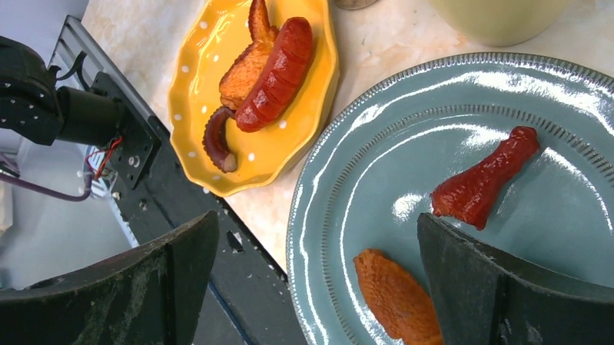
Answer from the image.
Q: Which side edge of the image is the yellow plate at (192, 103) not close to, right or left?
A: right
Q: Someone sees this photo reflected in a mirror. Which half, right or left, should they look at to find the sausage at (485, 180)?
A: left
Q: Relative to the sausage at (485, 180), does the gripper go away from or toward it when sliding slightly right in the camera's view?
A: toward
